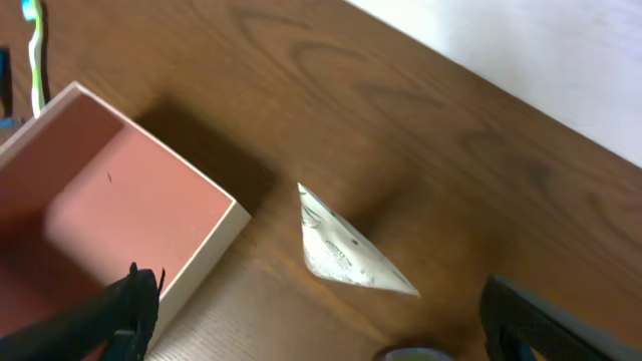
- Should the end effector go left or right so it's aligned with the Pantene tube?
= right
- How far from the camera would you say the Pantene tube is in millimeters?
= 185
